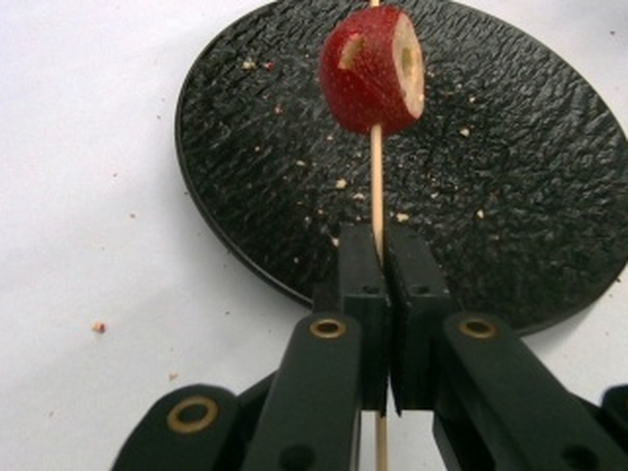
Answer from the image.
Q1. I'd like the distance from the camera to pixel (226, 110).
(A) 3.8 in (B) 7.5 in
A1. B

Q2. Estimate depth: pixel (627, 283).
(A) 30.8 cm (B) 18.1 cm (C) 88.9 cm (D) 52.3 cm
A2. B

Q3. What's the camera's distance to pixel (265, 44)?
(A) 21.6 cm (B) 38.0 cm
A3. A

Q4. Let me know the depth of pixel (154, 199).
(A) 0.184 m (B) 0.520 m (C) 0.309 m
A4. A

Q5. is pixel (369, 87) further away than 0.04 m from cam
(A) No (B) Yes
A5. B

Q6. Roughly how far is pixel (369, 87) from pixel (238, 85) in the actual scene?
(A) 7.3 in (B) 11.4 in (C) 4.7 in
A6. C

